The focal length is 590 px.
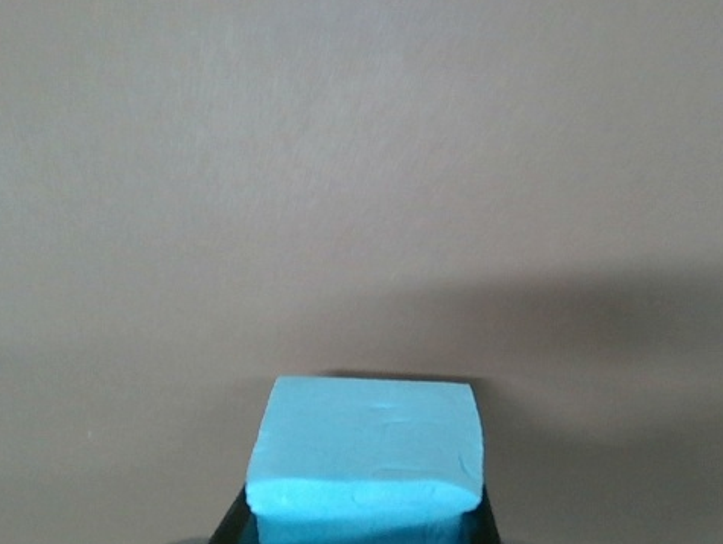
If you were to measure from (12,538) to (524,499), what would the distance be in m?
0.215

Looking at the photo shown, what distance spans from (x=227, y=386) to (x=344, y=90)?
0.118 meters

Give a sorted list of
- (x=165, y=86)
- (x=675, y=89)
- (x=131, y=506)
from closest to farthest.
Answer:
(x=675, y=89)
(x=165, y=86)
(x=131, y=506)

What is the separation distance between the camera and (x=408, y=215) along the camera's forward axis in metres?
0.210

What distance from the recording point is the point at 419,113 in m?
0.206

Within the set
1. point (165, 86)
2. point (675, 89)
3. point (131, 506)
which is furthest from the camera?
point (131, 506)

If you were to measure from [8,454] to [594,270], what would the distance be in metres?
0.245

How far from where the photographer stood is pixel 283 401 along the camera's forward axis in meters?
0.176

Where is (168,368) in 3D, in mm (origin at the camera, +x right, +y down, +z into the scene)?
(-75, 37, 233)

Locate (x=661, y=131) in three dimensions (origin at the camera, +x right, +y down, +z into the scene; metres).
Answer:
(0.100, -0.047, 0.191)

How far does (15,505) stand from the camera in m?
0.253

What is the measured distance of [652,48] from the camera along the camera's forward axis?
7.43 inches

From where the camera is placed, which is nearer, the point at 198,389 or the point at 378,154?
the point at 378,154

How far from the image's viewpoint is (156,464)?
239mm

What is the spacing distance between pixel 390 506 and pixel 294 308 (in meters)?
0.102

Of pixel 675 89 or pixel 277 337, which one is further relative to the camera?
pixel 277 337

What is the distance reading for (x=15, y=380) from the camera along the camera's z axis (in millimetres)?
246

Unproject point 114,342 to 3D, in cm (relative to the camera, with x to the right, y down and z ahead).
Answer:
(-9.6, 2.8, 23.7)

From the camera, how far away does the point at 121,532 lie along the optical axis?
0.245 meters

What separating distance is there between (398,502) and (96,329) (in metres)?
0.156

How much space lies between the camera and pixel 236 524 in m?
0.134

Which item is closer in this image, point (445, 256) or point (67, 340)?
point (445, 256)

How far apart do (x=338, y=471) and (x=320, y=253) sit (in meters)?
0.097
